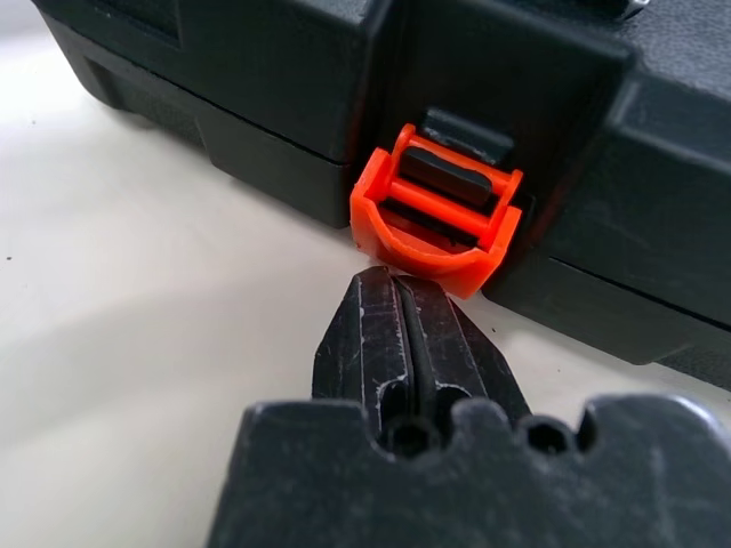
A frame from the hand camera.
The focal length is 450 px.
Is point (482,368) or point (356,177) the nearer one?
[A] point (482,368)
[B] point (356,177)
A
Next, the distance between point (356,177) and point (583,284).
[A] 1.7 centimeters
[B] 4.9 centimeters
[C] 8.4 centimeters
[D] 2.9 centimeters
B
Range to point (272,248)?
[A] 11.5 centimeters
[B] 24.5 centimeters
A
